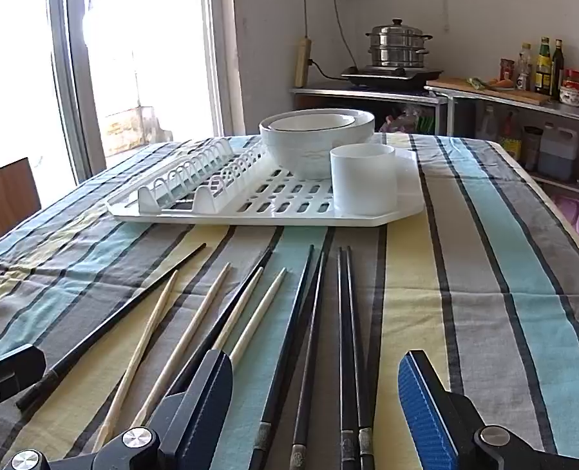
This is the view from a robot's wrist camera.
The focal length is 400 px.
Give me the depth of point (x=51, y=179). (in m)
1.25
Tell me how far into the scene point (x=138, y=93) sits, measured from the camera. (in m)
3.18
What's the distance to point (x=169, y=36) from the camera position in m?
2.72
is point (x=390, y=75) behind point (x=308, y=175) depth-wise
Reply YES or NO.
YES
Range to point (x=3, y=418) in m?
0.19
What's the as-the-crow-flies distance from point (x=138, y=93) to point (x=390, y=75) in m?
2.52
Is distance camera to point (x=491, y=204) smaller than 0.6 m? Reply YES or NO.
YES
